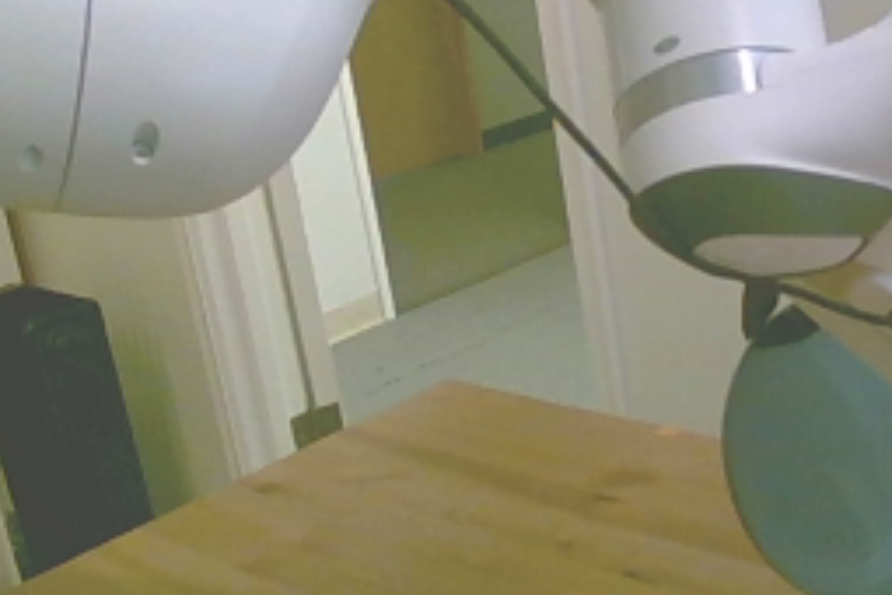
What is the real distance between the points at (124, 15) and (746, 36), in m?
0.239
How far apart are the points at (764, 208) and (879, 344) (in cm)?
21.2
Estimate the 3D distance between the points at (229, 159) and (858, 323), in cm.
37.9
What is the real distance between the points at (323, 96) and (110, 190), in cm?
7.3
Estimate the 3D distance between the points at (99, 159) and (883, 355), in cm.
43.1
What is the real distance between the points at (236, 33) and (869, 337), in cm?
40.0
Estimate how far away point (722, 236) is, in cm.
53.6
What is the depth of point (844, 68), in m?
0.527
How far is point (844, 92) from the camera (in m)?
0.525
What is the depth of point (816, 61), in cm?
53.1
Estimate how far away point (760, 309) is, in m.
0.797
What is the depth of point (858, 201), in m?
0.542
